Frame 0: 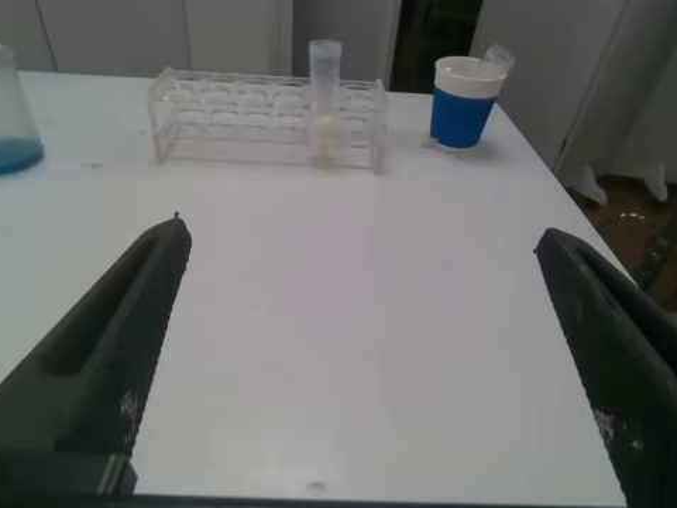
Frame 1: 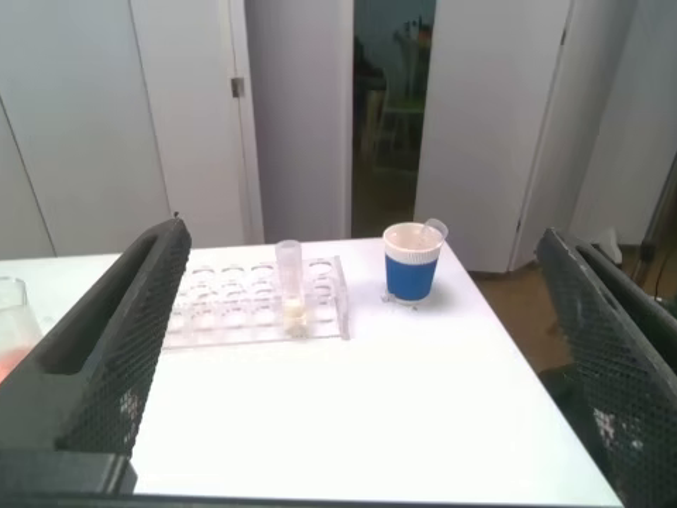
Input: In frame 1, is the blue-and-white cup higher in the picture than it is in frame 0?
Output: no
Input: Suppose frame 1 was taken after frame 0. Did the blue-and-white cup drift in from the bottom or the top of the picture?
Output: the top
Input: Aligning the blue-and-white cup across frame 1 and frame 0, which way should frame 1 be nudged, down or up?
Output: up
